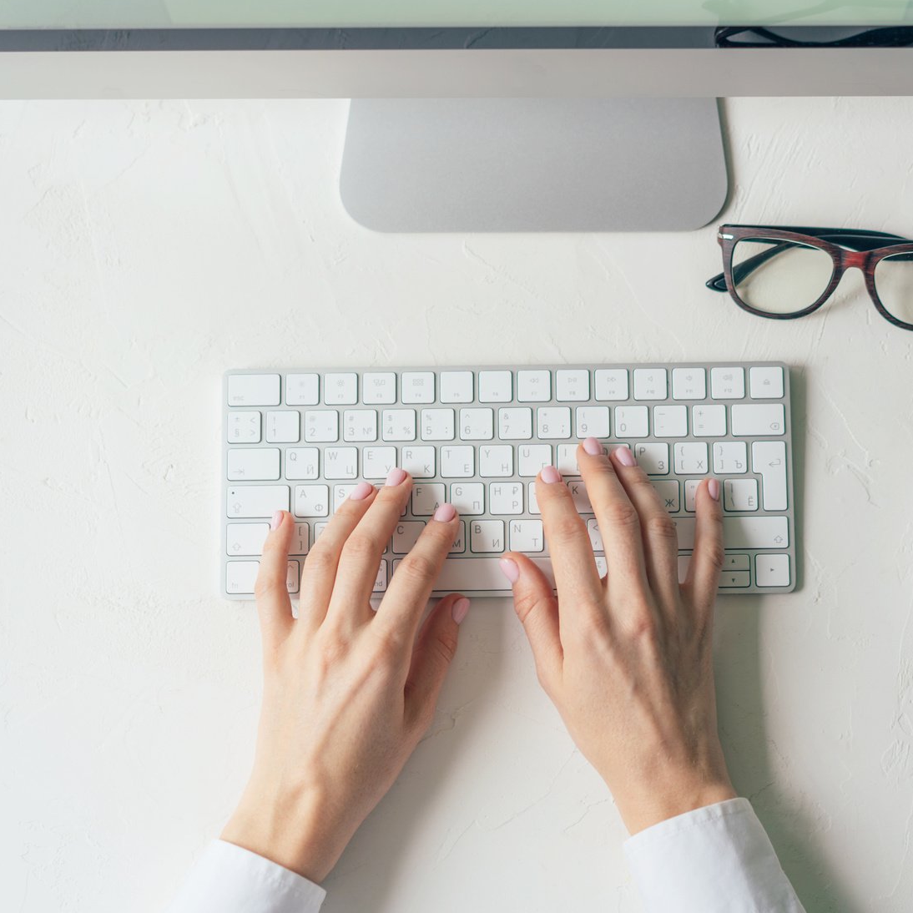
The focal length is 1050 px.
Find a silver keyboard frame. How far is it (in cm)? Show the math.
Pixel: (515, 443)
Endpoints: (221, 447), (792, 447)
Size in pixels = 792 - 221 = 571 px
Real size ≈ 27.9 cm
Depth = focal length · real size / size in pixels = 1050 · 27.9 / 571 = 51.3 cm
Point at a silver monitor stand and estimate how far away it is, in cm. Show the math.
Pixel: (534, 165)
Endpoints: (344, 165), (724, 162)
Size in pixels = √((724 - 344)² + (165 - 162)²) = 380 px
Real size ≈ 18.9 cm
Depth = focal length · real size / size in pixels = 1050 · 18.9 / 380 = 52.2 cm
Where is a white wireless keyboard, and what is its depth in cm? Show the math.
Pixel: (506, 459)
Endpoints: (225, 459), (788, 455)
Size in pixels = √((788 - 225)² + (459 - 455)²) = 563 px
Real size ≈ 27.6 cm
Depth = focal length · real size / size in pixels = 1050 · 27.6 / 563 = 51.5 cm
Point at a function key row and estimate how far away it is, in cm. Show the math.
Pixel: (511, 388)
Endpoints: (225, 388), (783, 384)
Size in pixels = √((783 - 225)² + (388 - 384)²) = 558 px
Real size ≈ 27.5 cm
Depth = focal length · real size / size in pixels = 1050 · 27.5 / 558 = 51.7 cm
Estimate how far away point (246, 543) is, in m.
0.51
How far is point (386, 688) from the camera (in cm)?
49.2
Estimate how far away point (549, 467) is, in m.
0.51
